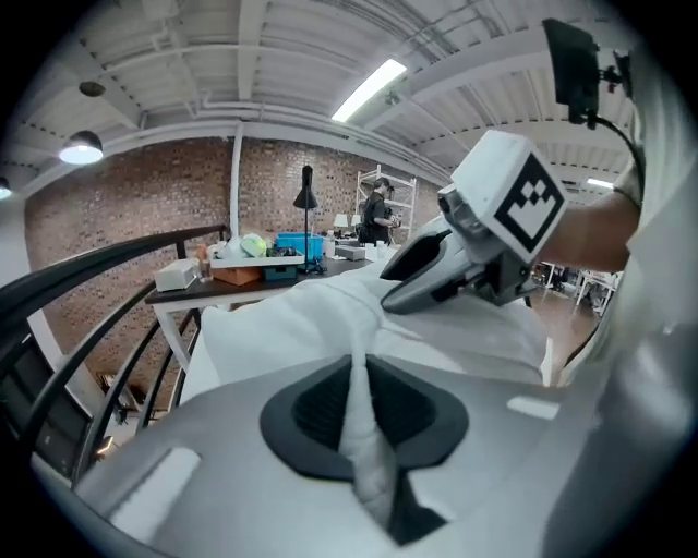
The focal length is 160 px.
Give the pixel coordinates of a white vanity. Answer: not in view
What's the depth of the spot at 328,164 in this frame? (in centimetres) Number only. Answer: 261
Which is the more distant of the spot at 360,166 and the spot at 344,240? Answer: spot at 360,166
